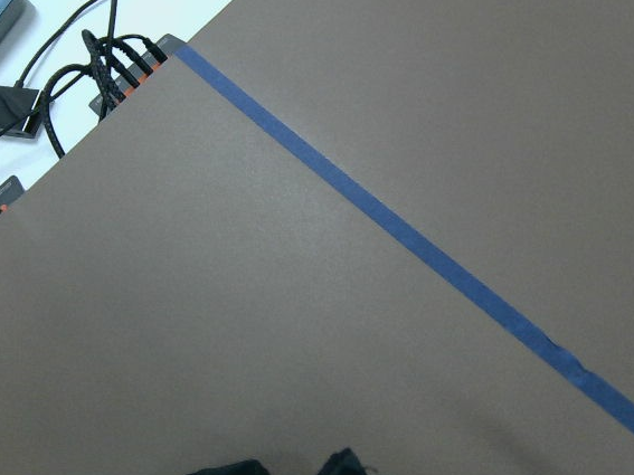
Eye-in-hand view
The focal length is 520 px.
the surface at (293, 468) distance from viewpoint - 23 cm
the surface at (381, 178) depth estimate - 27 cm
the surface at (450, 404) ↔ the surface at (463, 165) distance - 12 cm
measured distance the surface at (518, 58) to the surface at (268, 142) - 15 cm
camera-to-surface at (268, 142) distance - 29 cm
